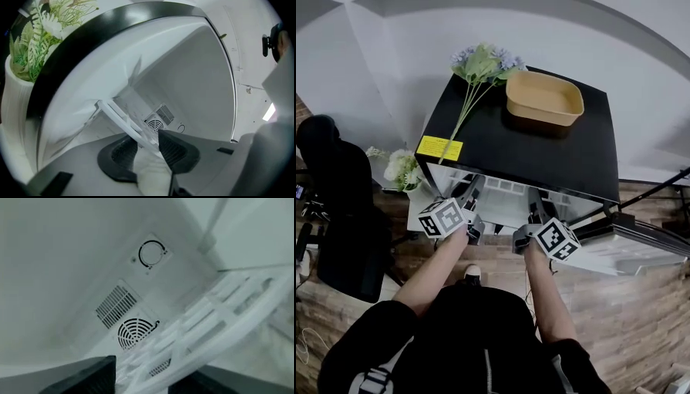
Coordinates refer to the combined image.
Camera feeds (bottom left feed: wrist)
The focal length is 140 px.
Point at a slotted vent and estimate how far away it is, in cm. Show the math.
Position in the image: (117, 304)
Endpoints: (106, 297), (124, 315)
Size in pixels = sqrt((124 - 106)**2 + (315 - 297)**2) = 25 px
Physical size ~ 4.8 cm
Distance from the camera = focal length * physical size / size in pixels = 140 * 4.8 / 25 = 26.9 cm
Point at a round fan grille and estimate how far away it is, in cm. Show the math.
Position in the image: (138, 331)
Endpoints: (127, 319), (143, 338)
Size in pixels = sqrt((143 - 127)**2 + (338 - 319)**2) = 25 px
Physical size ~ 4.6 cm
Distance from the camera = focal length * physical size / size in pixels = 140 * 4.6 / 25 = 25.8 cm
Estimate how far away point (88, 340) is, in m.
0.29
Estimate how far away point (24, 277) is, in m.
0.12
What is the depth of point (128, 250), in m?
0.23
